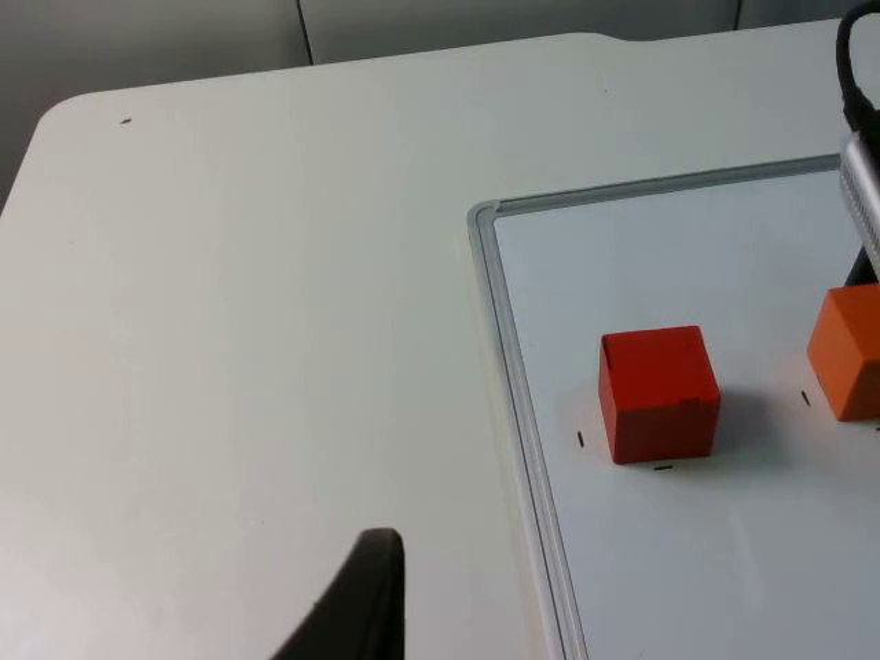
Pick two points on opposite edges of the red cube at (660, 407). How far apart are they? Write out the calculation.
Real size ~ 6.7 cm
Edge pixels: (653, 330), (665, 457)
Apparent size = sqrt((665 - 653)**2 + (457 - 330)**2) = 128 px
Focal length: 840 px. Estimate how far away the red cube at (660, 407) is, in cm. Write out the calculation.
Depth = focal length * real size / apparent size = 840 * 6.7 / 128 = 44.0 cm
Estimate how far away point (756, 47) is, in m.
0.712
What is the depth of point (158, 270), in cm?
58.9
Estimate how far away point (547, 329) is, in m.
0.516
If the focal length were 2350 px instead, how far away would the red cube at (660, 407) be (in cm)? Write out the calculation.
Depth = focal length * real size / apparent size = 2350 * 6.7 / 128 = 123.0 cm
